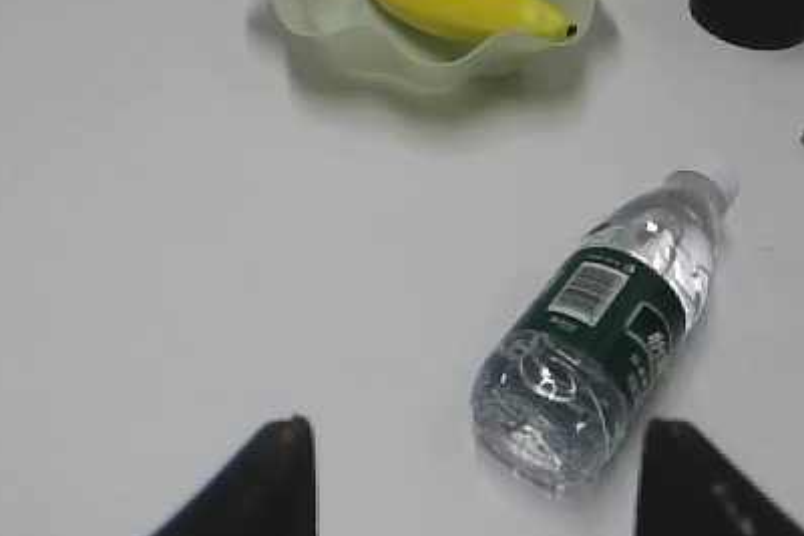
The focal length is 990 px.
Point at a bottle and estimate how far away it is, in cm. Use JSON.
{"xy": [561, 390], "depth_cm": 35.6}
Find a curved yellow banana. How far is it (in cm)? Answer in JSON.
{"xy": [445, 5], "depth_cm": 53.2}
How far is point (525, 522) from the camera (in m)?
0.372
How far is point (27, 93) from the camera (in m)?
0.516
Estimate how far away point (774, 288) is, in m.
0.461
